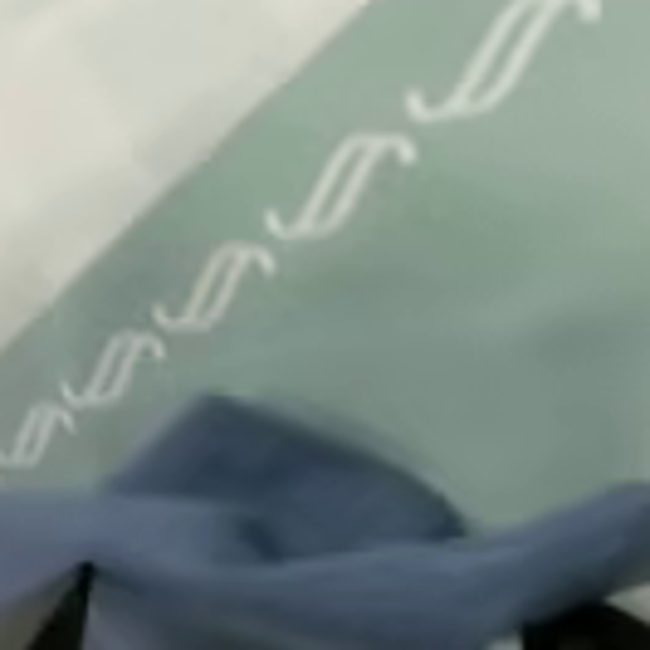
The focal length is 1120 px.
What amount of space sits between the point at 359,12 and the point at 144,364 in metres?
0.09

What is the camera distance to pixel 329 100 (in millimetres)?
195

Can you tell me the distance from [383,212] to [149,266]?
2.24 inches

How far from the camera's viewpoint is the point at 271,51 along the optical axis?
19.8 centimetres

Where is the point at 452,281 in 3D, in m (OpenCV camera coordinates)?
(0.022, -0.007, 0.192)

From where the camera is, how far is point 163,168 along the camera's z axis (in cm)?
21.8

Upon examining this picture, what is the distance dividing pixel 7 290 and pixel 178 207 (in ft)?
0.19

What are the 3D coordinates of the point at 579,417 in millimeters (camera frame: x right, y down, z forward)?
(42, 15, 187)

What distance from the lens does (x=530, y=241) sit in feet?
0.60

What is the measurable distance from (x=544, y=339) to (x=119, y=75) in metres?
0.10

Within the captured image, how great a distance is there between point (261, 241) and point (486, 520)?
66 millimetres

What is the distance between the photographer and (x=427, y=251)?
0.19 m

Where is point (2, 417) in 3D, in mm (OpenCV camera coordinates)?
(-78, 23, 270)

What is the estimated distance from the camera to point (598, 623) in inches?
6.50

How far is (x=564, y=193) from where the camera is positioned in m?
0.18

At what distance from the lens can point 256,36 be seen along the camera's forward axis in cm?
19.9

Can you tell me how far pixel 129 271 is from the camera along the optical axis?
23.1cm

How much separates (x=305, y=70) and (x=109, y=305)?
0.07 m
